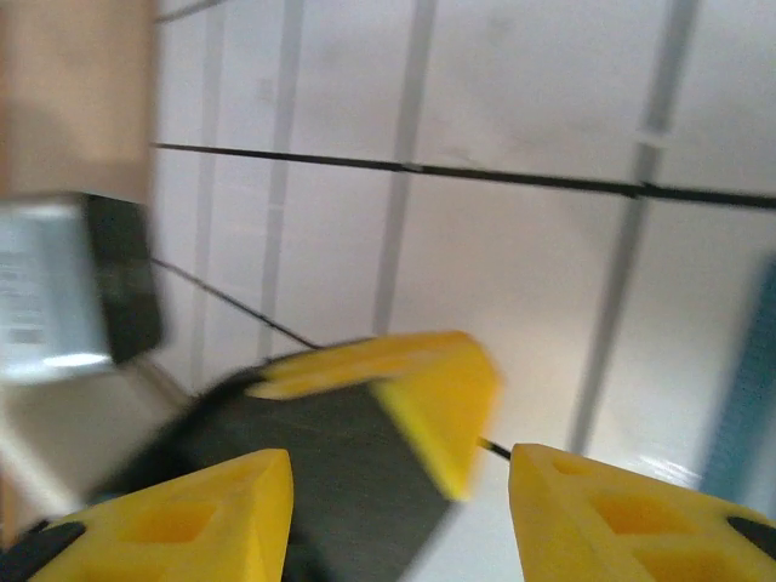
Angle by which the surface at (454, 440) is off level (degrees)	88°
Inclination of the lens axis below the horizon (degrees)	44°
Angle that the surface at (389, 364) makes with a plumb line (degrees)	9°
